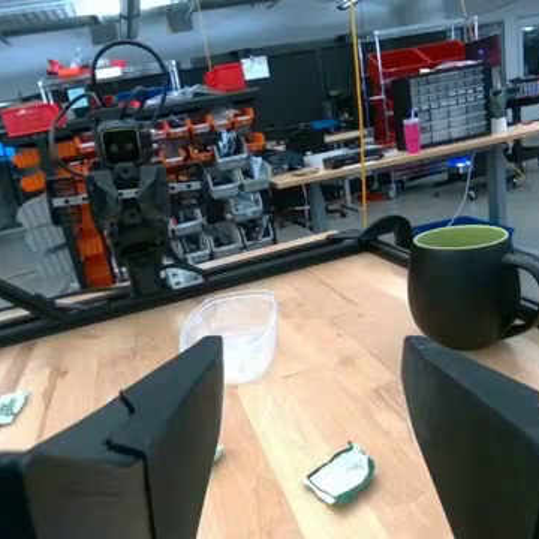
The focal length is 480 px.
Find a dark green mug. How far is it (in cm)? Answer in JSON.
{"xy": [466, 264], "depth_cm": 42.4}
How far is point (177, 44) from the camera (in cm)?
482.0
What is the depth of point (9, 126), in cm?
240.2
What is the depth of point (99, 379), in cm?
54.4
